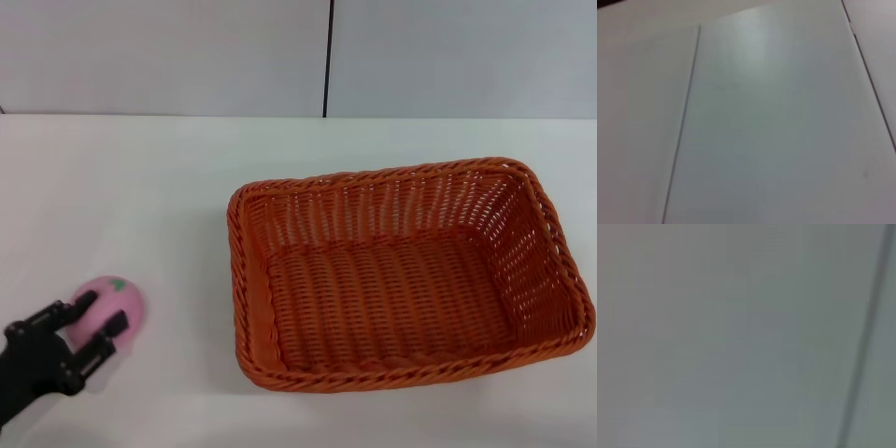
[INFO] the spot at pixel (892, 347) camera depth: 61.7 centimetres
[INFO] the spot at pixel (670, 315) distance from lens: 52.0 centimetres
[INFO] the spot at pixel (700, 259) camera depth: 51.7 centimetres
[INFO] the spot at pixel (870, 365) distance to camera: 61.3 centimetres
